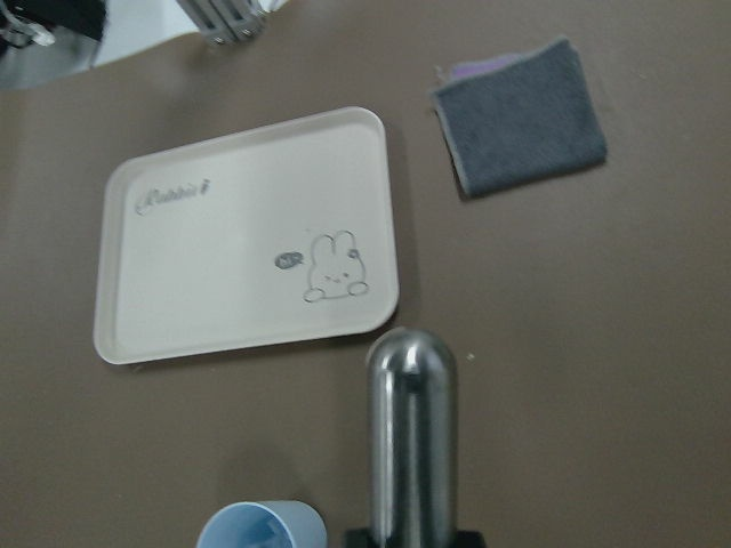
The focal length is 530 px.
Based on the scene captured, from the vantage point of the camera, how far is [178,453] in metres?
0.472

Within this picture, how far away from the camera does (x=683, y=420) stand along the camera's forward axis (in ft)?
1.217

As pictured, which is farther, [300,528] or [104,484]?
[104,484]

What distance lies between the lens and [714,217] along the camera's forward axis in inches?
15.78

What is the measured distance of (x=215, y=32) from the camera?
574mm

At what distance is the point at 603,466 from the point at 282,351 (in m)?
0.270

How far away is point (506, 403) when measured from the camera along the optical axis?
406 mm

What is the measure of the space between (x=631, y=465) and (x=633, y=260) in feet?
0.496

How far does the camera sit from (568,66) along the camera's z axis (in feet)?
1.491

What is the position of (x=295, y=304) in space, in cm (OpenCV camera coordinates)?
(-6.5, 2.9, 47.7)

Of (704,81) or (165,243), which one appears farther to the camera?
(165,243)

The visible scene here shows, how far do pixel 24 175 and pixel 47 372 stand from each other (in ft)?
0.812

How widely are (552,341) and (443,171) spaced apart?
0.572 feet

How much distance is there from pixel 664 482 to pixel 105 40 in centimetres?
90.5

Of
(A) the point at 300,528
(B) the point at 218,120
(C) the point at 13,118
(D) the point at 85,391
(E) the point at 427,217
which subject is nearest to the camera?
(A) the point at 300,528

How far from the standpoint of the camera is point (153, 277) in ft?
1.737

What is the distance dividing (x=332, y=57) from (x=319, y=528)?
0.439 metres

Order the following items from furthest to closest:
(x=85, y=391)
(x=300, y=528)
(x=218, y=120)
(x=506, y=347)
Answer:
(x=218, y=120), (x=85, y=391), (x=506, y=347), (x=300, y=528)

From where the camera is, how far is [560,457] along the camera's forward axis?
0.386m

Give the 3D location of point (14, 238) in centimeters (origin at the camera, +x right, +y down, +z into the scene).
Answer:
(-40.2, -3.9, 60.0)

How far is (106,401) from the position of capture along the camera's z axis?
1.664 ft

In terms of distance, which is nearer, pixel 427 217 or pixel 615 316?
pixel 615 316

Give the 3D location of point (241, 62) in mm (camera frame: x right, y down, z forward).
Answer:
(-136, -229, 574)
